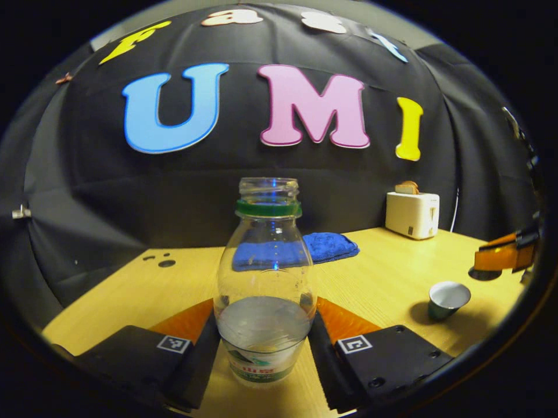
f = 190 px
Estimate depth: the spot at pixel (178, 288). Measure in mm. 309 millimetres
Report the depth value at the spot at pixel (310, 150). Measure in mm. 490 millimetres
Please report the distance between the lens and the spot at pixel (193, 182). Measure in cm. 44.8 centimetres
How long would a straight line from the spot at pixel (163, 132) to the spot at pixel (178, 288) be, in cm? 43.5 centimetres
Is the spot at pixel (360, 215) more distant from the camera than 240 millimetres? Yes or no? yes
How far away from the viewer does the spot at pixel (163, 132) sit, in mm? 379 millimetres
